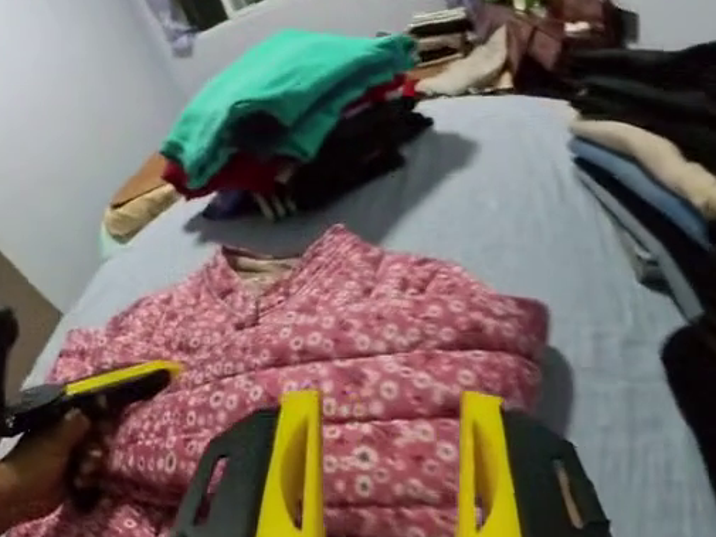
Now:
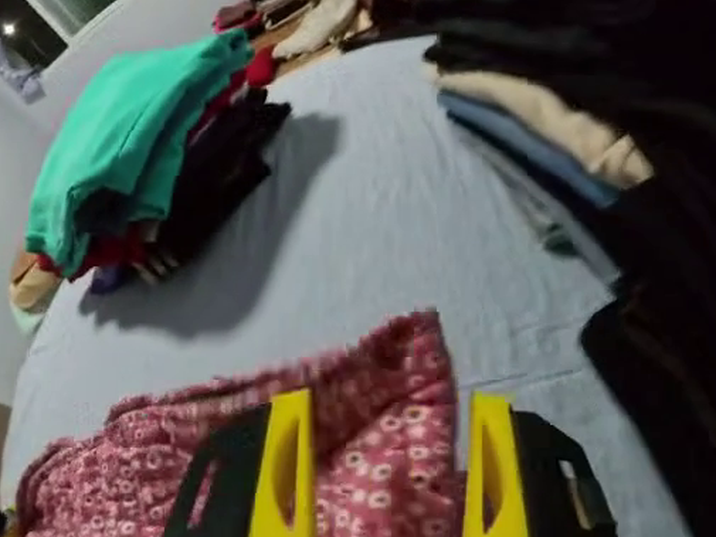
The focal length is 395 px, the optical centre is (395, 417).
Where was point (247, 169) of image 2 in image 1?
[384, 155]
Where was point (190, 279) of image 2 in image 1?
[305, 226]
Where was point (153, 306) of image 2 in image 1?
[260, 240]
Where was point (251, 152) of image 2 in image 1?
[391, 144]
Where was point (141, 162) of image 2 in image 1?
[304, 106]
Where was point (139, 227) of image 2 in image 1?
[279, 162]
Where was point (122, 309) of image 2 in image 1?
[227, 236]
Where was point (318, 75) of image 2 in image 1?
[462, 105]
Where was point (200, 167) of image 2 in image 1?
[347, 137]
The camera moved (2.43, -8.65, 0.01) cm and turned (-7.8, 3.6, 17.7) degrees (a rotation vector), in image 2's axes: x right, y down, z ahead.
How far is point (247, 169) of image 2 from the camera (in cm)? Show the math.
Match in image 1: (384, 155)
Lens distortion: too large to triangulate
Estimated depth ≈ 42.3 cm
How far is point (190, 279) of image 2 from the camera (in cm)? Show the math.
Match in image 1: (305, 226)
Lens distortion: too large to triangulate
Estimated depth ≈ 41.8 cm
